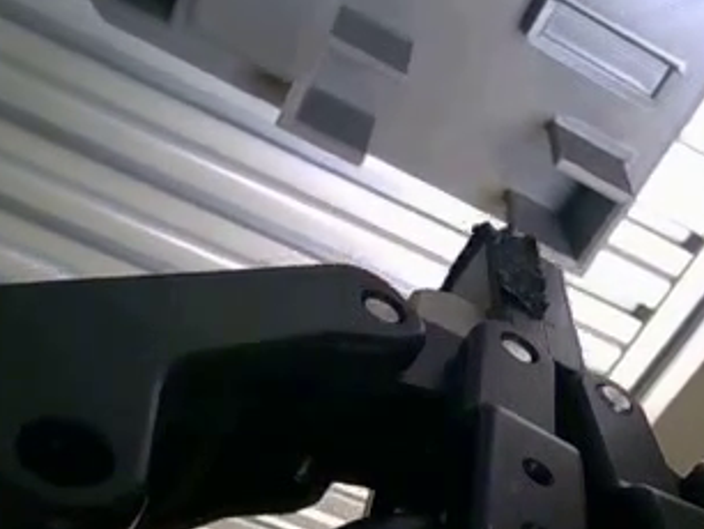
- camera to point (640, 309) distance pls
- Looks like 0.396 meters.
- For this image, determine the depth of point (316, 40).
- Point (316, 40) sits about 0.207 meters away.
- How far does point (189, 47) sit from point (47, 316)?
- roughly 0.283 meters
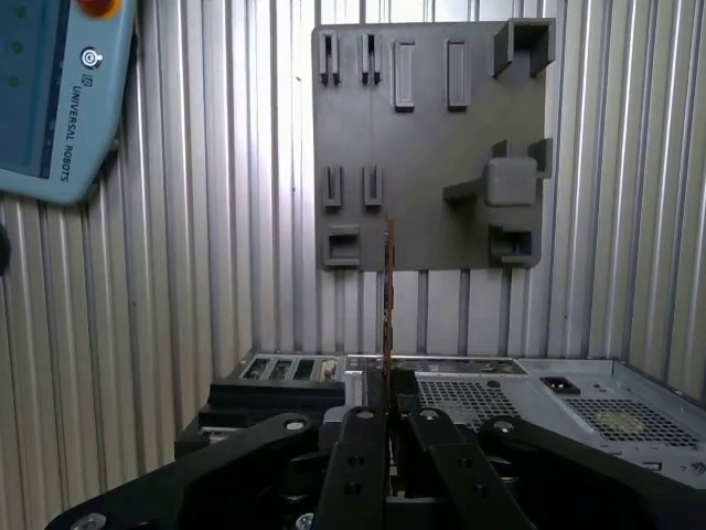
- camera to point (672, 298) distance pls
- Looks like 0.409 meters.
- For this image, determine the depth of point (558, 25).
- Point (558, 25) sits about 0.385 meters away.
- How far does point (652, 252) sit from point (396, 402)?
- roughly 0.383 meters
